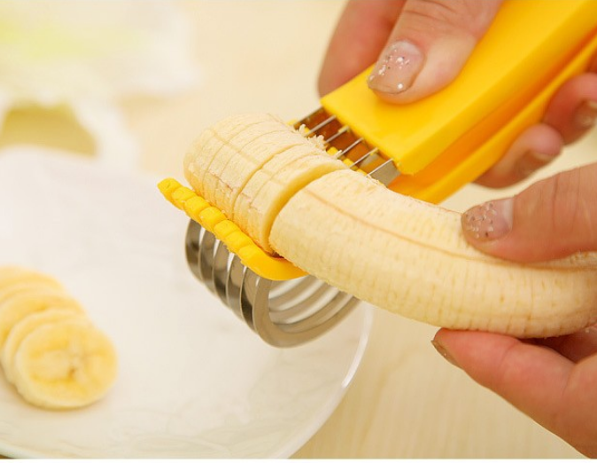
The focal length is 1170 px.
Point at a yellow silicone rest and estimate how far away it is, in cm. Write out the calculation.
Position in the image: (227, 233)
Endpoints: (159, 182), (294, 278)
Size in the image = sqrt((294 - 159)^2 + (278 - 182)^2) = 166 px
True size: about 4.6 cm
Depth = focal length * true size / size in the image = 1170 * 4.6 / 166 = 32.4 cm
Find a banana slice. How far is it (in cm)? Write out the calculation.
Position in the image: (65, 364)
Endpoints: (13, 374), (115, 356)
Size in the image = sqrt((115 - 13)^2 + (374 - 356)^2) = 104 px
True size: about 3.2 cm
Depth = focal length * true size / size in the image = 1170 * 3.2 / 104 = 36.0 cm
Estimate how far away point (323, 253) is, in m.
0.311
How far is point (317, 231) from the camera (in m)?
0.311
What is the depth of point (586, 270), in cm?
31.8
